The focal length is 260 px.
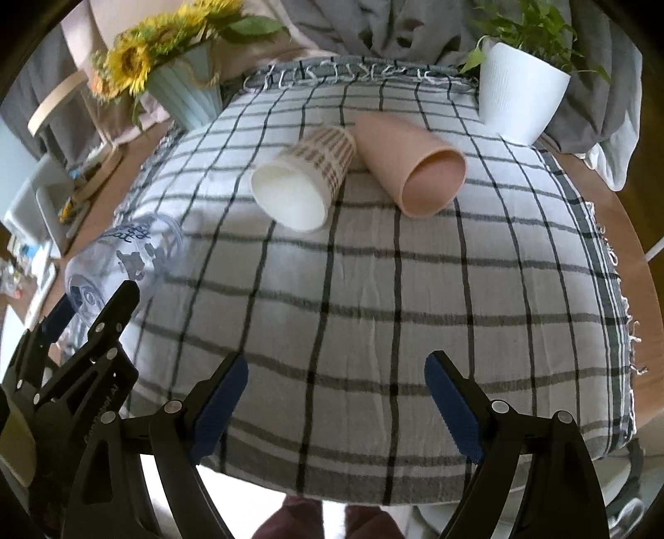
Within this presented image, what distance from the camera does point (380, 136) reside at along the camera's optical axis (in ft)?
0.63

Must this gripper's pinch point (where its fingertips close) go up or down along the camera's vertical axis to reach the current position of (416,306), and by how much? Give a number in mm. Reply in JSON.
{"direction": "up", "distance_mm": 20}

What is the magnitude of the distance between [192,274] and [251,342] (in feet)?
0.31

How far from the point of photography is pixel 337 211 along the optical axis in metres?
0.23

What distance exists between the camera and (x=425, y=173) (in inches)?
8.41

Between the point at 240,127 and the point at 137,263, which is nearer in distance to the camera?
the point at 137,263

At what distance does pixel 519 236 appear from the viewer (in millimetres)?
201

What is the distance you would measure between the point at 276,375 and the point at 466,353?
13.9 centimetres

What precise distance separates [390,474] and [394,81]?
0.56 meters

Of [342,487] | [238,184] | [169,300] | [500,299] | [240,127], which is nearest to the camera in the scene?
[342,487]

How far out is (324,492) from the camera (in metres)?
0.13

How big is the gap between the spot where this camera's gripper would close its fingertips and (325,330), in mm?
55

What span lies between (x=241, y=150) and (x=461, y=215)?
11.32 inches

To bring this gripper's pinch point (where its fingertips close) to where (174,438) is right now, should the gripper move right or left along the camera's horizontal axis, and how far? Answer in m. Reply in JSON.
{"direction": "left", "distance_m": 0.045}

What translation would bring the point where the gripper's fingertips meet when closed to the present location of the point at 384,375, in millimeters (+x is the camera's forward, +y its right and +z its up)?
(36, 32, -26)

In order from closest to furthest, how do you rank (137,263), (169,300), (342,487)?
1. (342,487)
2. (137,263)
3. (169,300)

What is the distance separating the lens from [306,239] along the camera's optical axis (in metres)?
0.22

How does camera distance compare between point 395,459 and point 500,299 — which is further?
point 500,299

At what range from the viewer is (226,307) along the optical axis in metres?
0.20

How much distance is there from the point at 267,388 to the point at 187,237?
181mm

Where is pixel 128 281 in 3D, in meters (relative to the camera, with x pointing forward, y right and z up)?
(0.124, -0.132, 0.002)

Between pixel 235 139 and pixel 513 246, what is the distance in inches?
15.03

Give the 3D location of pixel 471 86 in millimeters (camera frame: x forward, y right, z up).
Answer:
(323, 260, 378)

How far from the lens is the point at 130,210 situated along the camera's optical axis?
28.0 centimetres

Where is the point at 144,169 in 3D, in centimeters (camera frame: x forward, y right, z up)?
(33.0, -34.4, 20.7)

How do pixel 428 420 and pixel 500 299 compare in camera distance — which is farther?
pixel 500 299

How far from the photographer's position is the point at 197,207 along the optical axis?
0.26m
